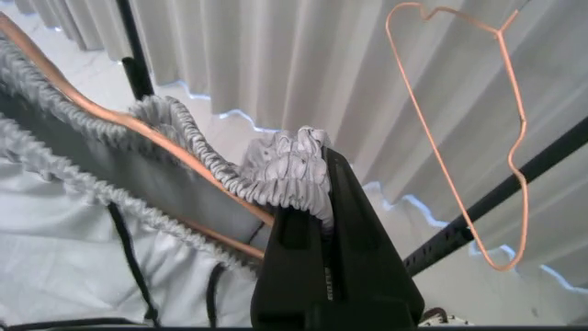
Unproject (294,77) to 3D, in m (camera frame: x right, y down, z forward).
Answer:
(0.019, -0.340, 1.182)

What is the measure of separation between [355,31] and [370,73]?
0.143 m

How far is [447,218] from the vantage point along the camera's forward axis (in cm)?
129.5

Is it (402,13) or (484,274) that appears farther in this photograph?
(484,274)

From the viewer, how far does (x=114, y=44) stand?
158.0 cm

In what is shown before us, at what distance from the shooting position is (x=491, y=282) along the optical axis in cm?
124.0

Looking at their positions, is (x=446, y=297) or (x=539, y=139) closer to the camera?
(x=539, y=139)

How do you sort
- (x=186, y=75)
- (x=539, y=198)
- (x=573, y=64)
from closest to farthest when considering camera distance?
(x=573, y=64), (x=539, y=198), (x=186, y=75)

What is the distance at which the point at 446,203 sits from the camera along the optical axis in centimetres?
124.5

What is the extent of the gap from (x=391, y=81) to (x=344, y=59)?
0.183 metres

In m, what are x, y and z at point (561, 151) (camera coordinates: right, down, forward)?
(0.318, -0.014, 0.341)

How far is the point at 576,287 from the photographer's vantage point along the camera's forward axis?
1.238 meters

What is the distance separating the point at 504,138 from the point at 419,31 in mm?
443

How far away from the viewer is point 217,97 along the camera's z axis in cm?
144.7

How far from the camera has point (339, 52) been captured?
105.8 centimetres

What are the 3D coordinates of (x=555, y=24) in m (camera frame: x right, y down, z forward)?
(0.638, -0.332, 0.704)

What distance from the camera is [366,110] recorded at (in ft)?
3.704

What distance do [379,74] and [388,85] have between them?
1.95 inches

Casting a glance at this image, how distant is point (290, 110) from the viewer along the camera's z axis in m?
1.300

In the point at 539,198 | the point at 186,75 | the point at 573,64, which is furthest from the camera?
the point at 186,75

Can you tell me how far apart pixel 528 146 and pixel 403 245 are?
0.583 metres

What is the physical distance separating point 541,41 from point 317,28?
62.7 cm
